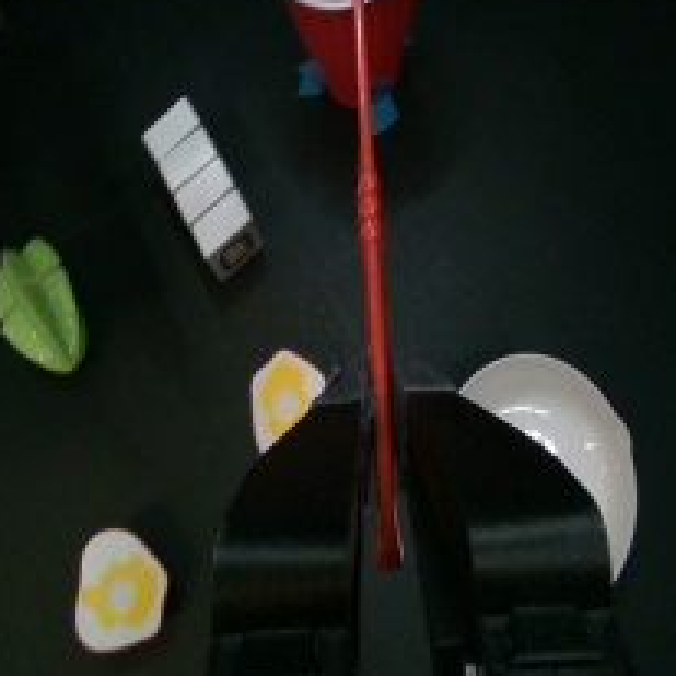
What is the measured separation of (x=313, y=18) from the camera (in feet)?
0.96

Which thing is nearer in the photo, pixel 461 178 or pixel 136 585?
pixel 136 585

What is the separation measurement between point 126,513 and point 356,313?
183 mm

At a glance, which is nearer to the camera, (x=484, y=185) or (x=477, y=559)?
(x=477, y=559)

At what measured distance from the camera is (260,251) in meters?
0.37

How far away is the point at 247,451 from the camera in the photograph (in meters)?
0.35

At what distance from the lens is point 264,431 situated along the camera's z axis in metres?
0.32

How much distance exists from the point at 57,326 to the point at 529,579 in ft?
1.16

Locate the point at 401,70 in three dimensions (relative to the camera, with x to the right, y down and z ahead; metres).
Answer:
(0.049, -0.155, 0.391)

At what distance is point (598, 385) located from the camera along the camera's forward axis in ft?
1.08

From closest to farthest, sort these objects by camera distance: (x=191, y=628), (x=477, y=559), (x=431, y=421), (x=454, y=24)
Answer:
(x=477, y=559) → (x=431, y=421) → (x=191, y=628) → (x=454, y=24)

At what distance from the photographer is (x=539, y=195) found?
0.36m

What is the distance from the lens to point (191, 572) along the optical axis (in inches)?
13.21

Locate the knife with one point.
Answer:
(369, 228)

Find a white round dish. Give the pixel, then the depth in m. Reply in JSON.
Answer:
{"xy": [562, 441], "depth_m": 0.308}

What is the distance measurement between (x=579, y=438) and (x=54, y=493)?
1.126 feet

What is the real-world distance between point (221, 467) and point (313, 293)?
10.7cm

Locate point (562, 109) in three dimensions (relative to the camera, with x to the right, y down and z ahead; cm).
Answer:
(16.6, -12.6, 36.9)

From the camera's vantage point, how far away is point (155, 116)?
0.41m
